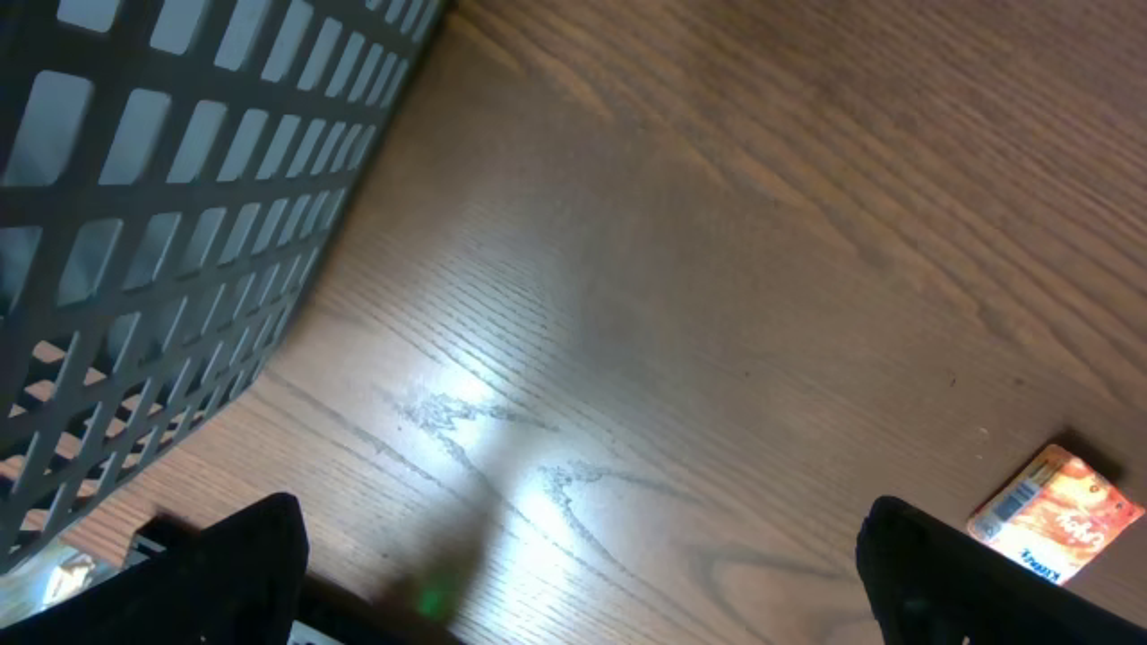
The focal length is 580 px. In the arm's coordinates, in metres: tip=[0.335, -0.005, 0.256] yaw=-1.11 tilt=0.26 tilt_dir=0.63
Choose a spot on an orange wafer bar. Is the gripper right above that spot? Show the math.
Orange wafer bar: at (1058, 513)
Spot straight below the gripper: (596, 291)
Error right in the picture ≈ 0.278 m
Error up in the picture ≈ -0.126 m
Picture right, in the arm's axes = (cos(yaw), sin(yaw)) = (cos(-1.11), sin(-1.11)) = (0.445, -0.896)
Picture up, in the arm's axes = (-sin(yaw), cos(yaw)) = (0.896, 0.445)
Move = error right × picture right + error up × picture up = 0.278 × (0.445, -0.896) + (-0.126) × (0.896, 0.445) = (0.011, -0.305) m
Goal = tip + move = (0.335, -0.005) + (0.011, -0.305) = (0.346, -0.310) m
Distance to move = √(0.011² + (-0.305)²) = 0.305 m
Lined up (within 0.02 m)? 0.305 ≥ 0.02, so no
